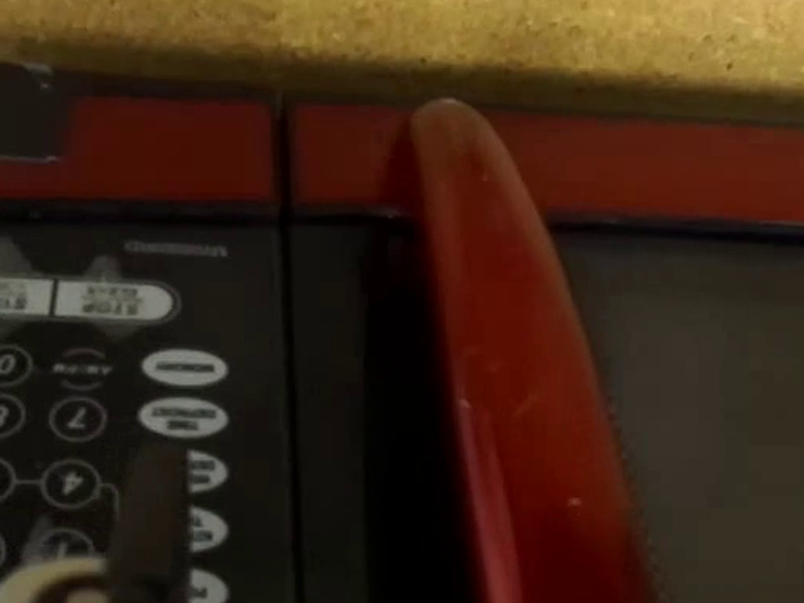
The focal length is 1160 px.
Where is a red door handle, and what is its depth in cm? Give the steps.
Position in the image: (546, 473)
Edges: (455, 435), (607, 409)
Span in pixels = √((607 - 455)² + (435 - 409)²) = 154 px
True span ≈ 2.5 cm
Depth = focal length · true span / span in pixels = 1160 · 2.5 / 154 = 18.8 cm
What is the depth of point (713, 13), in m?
0.321
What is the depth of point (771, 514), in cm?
23.1
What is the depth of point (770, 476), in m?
0.238
